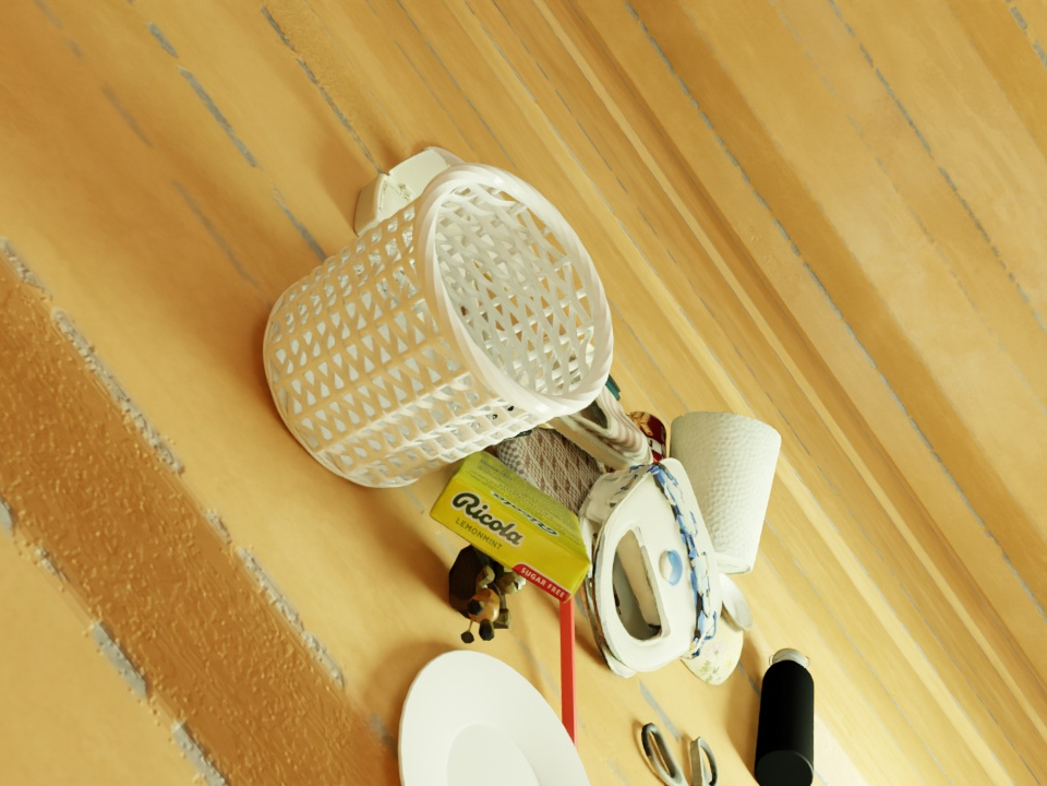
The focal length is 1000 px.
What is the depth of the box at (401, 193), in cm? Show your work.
Edge pixels: (353, 228), (459, 157)
Real size: about 13.5 cm
Size in pixels = sqrt((459 - 353)^2 + (228 - 157)^2) = 128 px
Distance from the camera = focal length * real size / size in pixels = 1000 * 13.5 / 128 = 105.5 cm
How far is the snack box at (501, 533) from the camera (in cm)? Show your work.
Edge pixels: (449, 479), (587, 572)
Real size: about 13.4 cm
Size in pixels = sqrt((587 - 449)^2 + (572 - 479)^2) = 166 px
Distance from the camera = focal length * real size / size in pixels = 1000 * 13.4 / 166 = 80.7 cm
